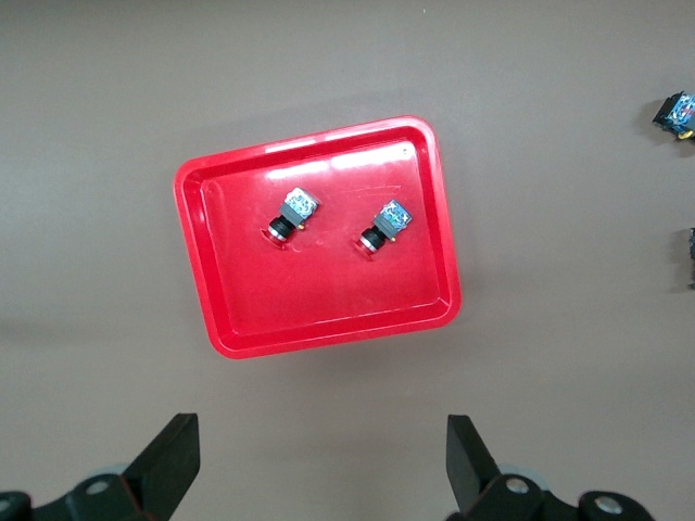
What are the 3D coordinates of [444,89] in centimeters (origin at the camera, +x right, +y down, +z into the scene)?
(11.5, -21.6, 51.5)

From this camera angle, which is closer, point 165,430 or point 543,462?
point 165,430

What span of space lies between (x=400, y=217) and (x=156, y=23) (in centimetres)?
39.1

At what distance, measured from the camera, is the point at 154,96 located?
0.54m

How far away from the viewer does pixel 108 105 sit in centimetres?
54.1

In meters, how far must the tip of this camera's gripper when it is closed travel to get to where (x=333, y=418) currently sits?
0.45

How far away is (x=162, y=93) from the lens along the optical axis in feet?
1.76

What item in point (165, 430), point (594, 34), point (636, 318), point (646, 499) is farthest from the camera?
point (646, 499)

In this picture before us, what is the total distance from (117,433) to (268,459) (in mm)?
225

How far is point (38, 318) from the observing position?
0.59m

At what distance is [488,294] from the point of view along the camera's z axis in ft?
1.80

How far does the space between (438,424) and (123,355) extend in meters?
0.45

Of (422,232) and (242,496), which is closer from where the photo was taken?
(422,232)

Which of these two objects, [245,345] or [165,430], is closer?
[165,430]

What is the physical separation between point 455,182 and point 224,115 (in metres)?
0.31

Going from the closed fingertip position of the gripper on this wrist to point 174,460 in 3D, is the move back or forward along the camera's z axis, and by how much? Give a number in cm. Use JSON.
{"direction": "back", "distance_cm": 3.6}

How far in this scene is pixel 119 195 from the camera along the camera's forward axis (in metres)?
0.56

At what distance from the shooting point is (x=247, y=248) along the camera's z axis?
1.827ft

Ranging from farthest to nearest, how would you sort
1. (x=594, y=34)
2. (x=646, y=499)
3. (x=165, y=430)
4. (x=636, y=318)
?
(x=646, y=499)
(x=636, y=318)
(x=594, y=34)
(x=165, y=430)

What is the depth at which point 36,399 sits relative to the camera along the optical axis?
1.999 ft

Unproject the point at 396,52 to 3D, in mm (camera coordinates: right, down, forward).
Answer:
(56, -260, 512)

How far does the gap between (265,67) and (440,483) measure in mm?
607

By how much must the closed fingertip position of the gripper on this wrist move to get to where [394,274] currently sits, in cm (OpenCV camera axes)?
(6.7, -5.1, 38.6)

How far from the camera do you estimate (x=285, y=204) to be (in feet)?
1.70

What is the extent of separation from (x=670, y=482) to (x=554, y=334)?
266 millimetres

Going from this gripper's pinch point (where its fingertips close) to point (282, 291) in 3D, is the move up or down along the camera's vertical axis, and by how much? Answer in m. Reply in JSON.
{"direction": "up", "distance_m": 0.027}

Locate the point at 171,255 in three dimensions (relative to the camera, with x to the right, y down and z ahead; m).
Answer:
(-0.243, -0.013, 0.566)
